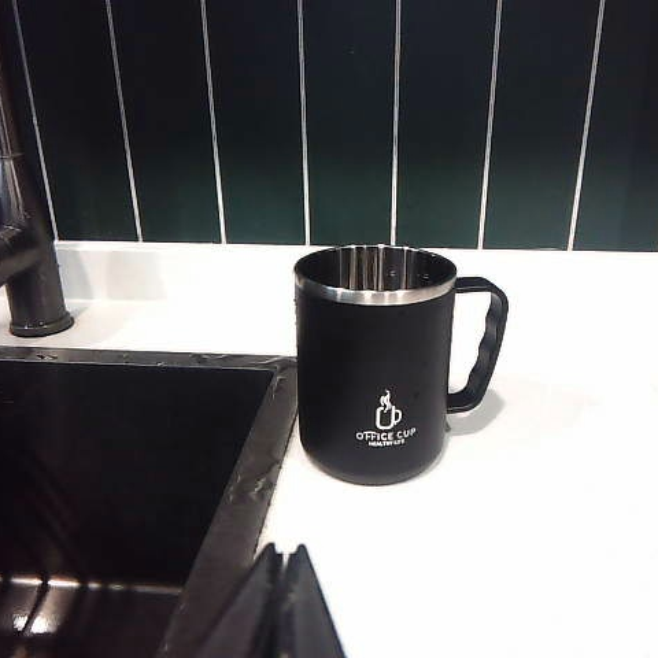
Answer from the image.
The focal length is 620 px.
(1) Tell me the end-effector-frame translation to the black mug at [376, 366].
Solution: 0.017 metres to the right, 0.091 metres down, 0.183 metres forward
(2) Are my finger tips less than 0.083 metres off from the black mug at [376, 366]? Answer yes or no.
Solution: no
